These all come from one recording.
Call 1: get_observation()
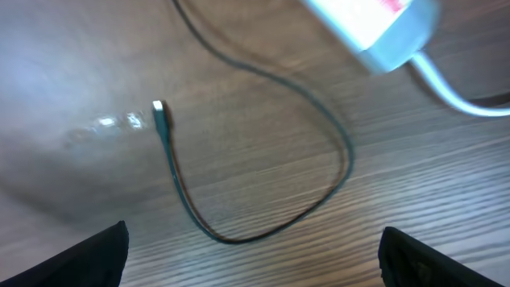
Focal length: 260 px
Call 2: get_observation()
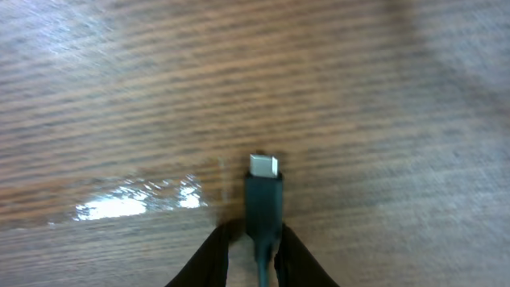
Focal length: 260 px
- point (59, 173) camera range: 3.3 inches.
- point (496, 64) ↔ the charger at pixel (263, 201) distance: 3.0 inches.
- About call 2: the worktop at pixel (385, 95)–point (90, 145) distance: 3.5 inches.
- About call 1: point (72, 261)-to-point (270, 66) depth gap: 6.6 inches.
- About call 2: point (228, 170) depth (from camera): 3.3 inches.
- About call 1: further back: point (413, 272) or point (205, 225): Point (205, 225).
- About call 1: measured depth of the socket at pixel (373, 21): 8.0 inches.
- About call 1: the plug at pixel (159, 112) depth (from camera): 9.5 inches.
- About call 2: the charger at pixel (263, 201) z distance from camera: 3.4 inches.
